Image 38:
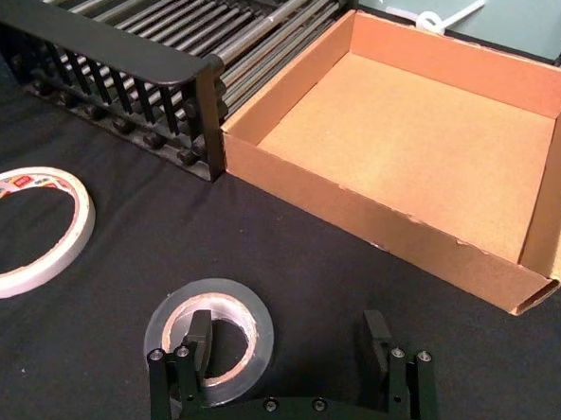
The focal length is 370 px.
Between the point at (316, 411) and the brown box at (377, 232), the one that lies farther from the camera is the brown box at (377, 232).
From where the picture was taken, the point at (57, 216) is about 9.5 inches away.
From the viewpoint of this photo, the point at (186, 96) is 8.3 inches away.
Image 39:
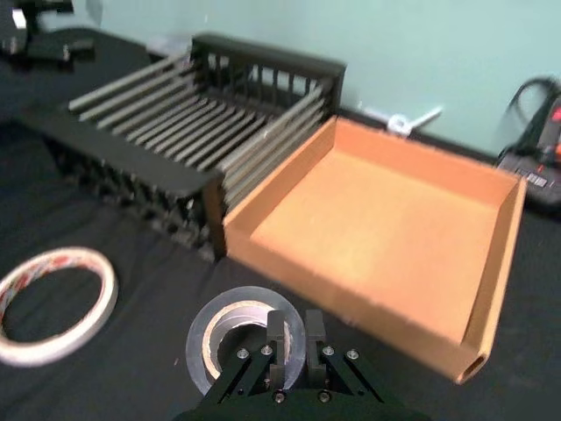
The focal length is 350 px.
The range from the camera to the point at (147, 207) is 12.4 inches.
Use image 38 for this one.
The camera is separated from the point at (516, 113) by 12.3 inches.
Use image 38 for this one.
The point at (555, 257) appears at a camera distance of 7.1 inches.
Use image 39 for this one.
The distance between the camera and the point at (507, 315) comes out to 10.2 inches.
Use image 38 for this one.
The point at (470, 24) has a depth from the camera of 15.2 inches.
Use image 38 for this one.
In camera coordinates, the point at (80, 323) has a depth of 7.7 inches.
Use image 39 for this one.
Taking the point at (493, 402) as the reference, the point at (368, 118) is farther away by 10.2 inches.
